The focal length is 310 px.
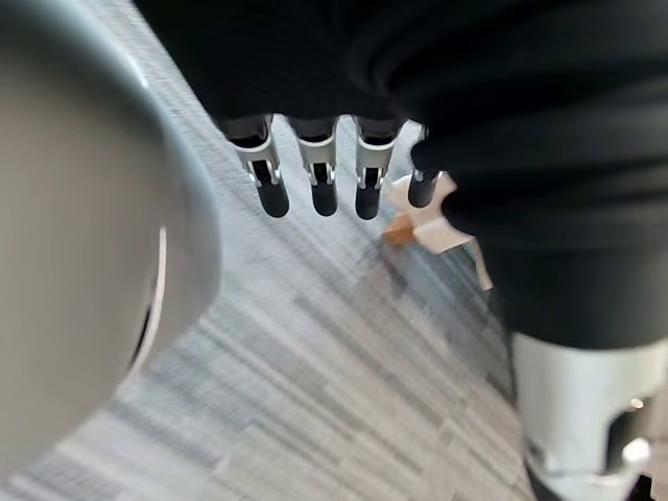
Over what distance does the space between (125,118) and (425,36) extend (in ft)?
0.439

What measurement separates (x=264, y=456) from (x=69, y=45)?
0.669 m

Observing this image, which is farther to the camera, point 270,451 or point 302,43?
point 270,451

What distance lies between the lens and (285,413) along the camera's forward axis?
621 millimetres

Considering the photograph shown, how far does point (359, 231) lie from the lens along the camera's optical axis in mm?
684

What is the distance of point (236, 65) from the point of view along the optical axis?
0.231 feet

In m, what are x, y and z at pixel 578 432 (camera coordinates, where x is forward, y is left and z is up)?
(0.068, -0.051, -0.037)

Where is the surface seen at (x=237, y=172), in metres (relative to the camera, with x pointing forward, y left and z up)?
(0.574, 0.191, 0.159)

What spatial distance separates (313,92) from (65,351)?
13.7cm

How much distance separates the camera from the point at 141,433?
20.13 inches

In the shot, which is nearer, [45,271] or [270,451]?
[45,271]

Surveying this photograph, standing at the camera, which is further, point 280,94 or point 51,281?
point 51,281

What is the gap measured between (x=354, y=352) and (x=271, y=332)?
0.616 ft

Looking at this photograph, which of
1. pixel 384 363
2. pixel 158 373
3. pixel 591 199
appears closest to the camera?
pixel 591 199

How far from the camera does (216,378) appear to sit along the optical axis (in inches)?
22.19

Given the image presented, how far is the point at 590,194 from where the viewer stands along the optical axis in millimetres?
51

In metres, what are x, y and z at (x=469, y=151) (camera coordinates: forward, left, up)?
(0.058, -0.023, 0.020)

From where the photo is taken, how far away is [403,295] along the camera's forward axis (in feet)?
2.425

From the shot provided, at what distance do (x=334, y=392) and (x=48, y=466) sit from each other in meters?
0.467

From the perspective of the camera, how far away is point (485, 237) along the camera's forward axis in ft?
0.216

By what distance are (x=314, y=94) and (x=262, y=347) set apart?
1.919 ft

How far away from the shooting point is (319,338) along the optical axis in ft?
2.133

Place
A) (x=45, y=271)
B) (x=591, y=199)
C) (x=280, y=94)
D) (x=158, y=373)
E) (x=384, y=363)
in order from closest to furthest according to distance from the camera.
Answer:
(x=591, y=199), (x=280, y=94), (x=45, y=271), (x=158, y=373), (x=384, y=363)
